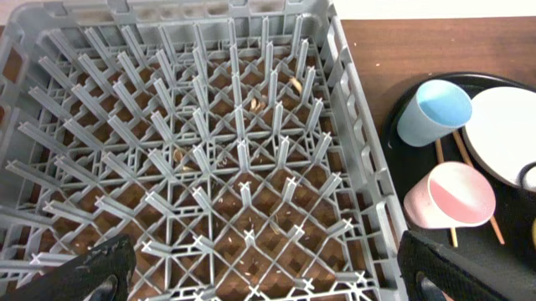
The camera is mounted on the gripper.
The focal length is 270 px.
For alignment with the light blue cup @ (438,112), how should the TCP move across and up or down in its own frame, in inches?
9.7 inches right, 2.0 inches down
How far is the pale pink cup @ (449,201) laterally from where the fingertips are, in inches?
9.0 inches right
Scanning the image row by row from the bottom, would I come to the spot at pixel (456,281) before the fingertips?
yes
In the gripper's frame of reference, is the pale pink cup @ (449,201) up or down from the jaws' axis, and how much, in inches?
5.4 inches down
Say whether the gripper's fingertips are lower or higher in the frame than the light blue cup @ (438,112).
lower
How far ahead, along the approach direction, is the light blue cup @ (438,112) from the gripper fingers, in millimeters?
308 millimeters
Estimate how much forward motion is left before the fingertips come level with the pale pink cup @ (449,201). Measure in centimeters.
20.9 centimeters
